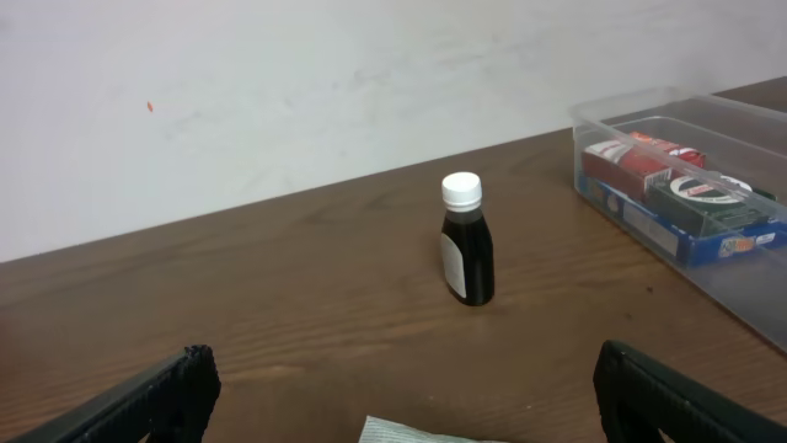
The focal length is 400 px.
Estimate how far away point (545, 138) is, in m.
0.631
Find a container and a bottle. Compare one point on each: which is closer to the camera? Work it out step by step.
Container: pixel (751, 299), depth ≈ 27.3 cm
Bottle: pixel (467, 241), depth ≈ 31.3 cm
Comparison: 27.3 < 31.3
Closer: container
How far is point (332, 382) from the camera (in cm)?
30.2
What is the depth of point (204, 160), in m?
0.566
